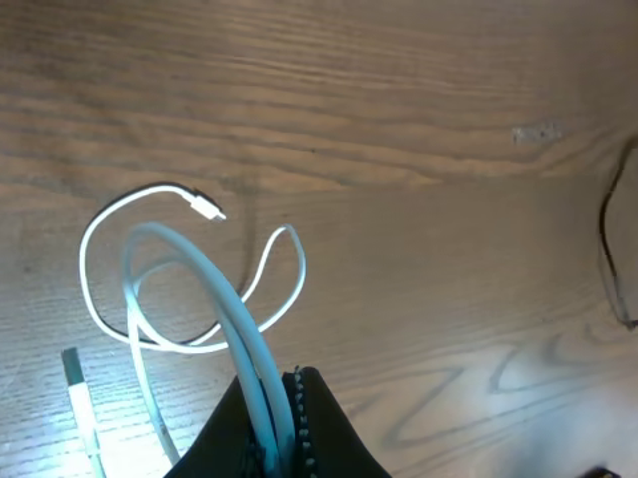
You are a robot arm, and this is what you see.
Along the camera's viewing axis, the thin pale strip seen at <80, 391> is 10 inches out.
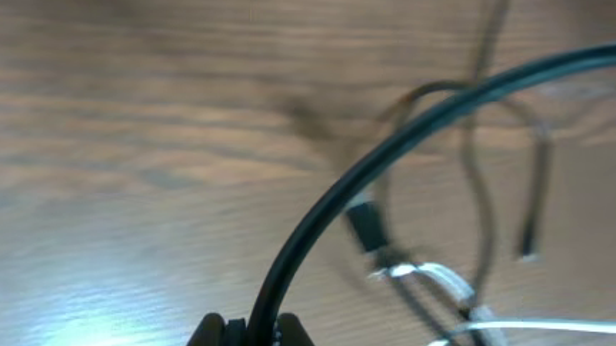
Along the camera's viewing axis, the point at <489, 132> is 14 inches out.
